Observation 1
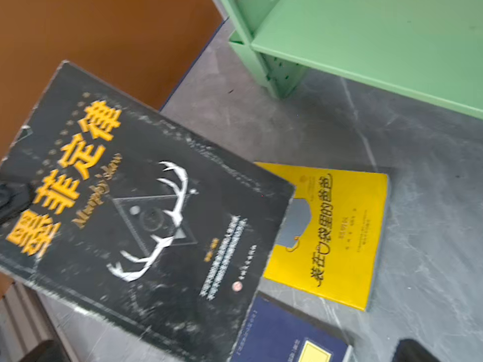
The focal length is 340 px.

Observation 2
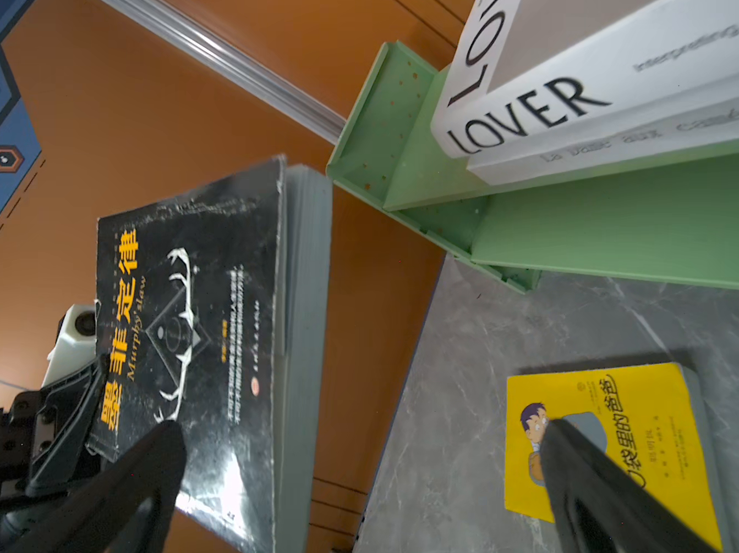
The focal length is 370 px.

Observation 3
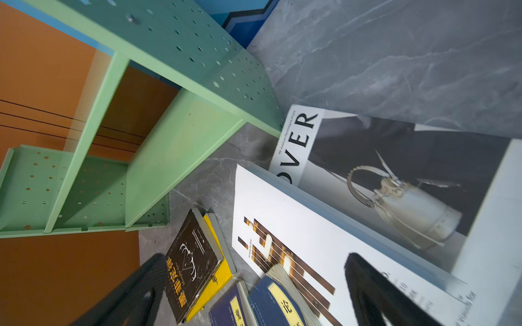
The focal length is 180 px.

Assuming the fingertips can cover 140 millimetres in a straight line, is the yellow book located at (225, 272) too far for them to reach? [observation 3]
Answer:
Yes.
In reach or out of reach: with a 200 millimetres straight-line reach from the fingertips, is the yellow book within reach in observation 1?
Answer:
No.
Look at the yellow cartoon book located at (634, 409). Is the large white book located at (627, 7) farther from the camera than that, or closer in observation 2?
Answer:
Closer.
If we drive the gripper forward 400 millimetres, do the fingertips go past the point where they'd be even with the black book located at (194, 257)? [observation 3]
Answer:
Yes.
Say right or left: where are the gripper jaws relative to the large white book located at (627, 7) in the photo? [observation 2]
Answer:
Left.
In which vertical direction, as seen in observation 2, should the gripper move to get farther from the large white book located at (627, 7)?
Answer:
Down.
